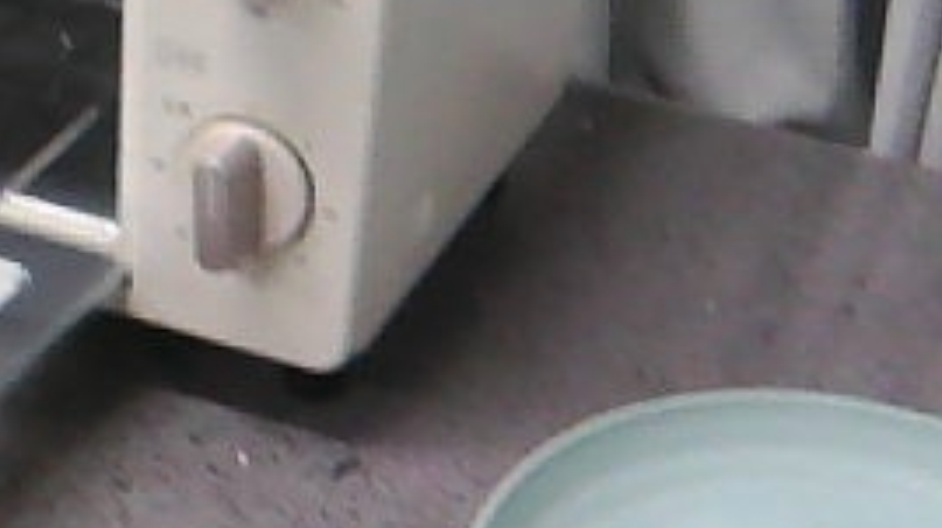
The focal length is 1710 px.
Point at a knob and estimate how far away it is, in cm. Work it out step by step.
Location: (246, 176)
Endpoints: (244, 121), (255, 261)
Span in the image = √((255 − 244)² + (261 − 121)²) = 140 px
Real span ≈ 3.6 cm
Distance from the camera = focal length × real span ÷ span in the image = 1710 × 3.6 ÷ 140 = 44.0 cm
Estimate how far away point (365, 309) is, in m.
0.464
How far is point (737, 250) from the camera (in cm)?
61.6
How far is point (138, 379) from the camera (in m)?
0.494
